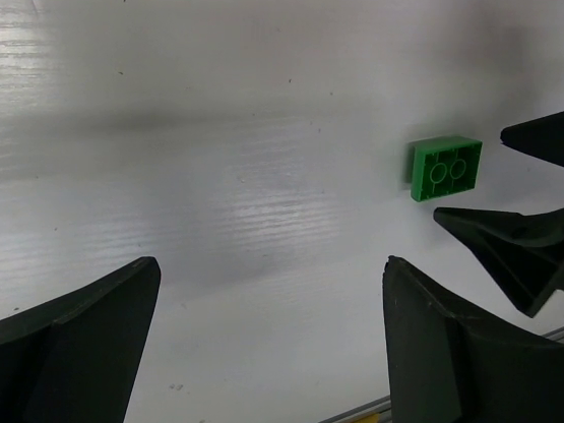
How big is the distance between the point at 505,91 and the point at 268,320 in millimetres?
224

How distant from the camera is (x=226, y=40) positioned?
18.8 cm

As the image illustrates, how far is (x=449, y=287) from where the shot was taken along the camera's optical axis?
32.9cm

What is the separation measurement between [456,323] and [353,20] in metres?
0.177

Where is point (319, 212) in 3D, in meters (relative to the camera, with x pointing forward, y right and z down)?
(0.246, 0.023, 0.000)

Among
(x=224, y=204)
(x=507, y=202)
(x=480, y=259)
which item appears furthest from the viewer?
(x=507, y=202)

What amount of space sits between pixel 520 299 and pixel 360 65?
0.159 metres

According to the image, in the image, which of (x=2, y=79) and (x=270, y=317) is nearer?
(x=2, y=79)

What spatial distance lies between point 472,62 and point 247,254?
185 mm

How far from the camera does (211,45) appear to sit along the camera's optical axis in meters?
0.186

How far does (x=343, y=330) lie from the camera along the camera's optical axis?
0.294m

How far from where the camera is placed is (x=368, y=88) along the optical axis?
230 mm

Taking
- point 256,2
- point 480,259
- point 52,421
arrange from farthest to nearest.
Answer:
point 480,259
point 256,2
point 52,421

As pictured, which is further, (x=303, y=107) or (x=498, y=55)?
(x=498, y=55)

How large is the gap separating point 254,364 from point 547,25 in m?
0.300

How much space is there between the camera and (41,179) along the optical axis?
0.571 feet

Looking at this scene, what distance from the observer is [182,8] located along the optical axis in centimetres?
17.5

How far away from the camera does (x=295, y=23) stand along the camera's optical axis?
0.199 m

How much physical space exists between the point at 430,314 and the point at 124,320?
0.078m

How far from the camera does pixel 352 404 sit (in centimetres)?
33.1

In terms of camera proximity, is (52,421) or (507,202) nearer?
(52,421)

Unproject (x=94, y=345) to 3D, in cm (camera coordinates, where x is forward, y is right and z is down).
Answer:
(8.5, -4.1, 2.9)

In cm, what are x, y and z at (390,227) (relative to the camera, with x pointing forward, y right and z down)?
(27.6, 7.5, 1.1)
